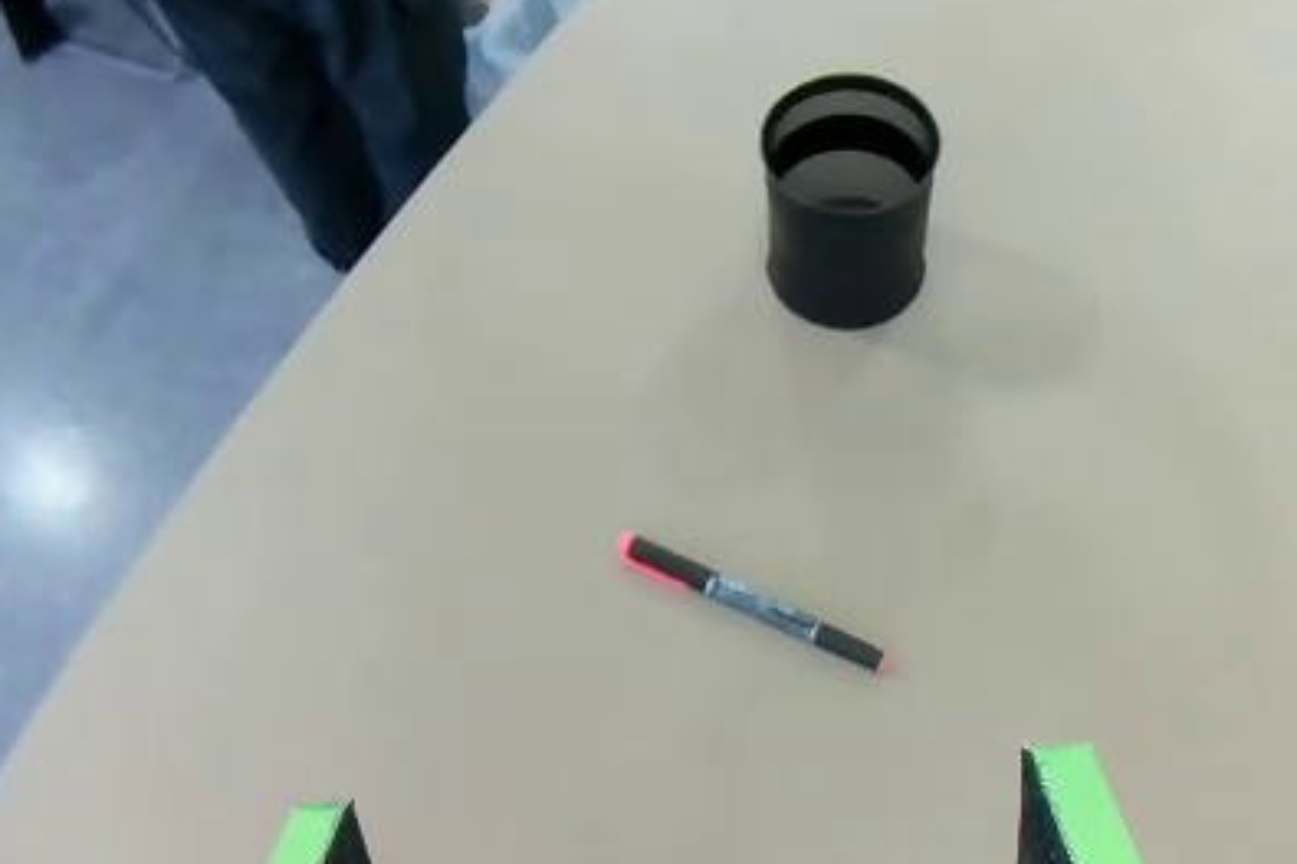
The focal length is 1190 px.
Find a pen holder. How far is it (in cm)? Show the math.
Position in the image: (852, 146)
Endpoints: (850, 77), (850, 330)
Span in pixels = 330 - 77 = 253 px
Actual span ≈ 12.6 cm
Distance = focal length * actual span / span in pixels = 1190 * 12.6 / 253 = 59.3 cm
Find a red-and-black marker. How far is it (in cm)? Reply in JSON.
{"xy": [641, 550], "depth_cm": 55.0}
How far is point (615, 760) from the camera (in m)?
0.520
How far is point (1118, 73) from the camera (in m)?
0.650
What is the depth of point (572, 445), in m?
0.586
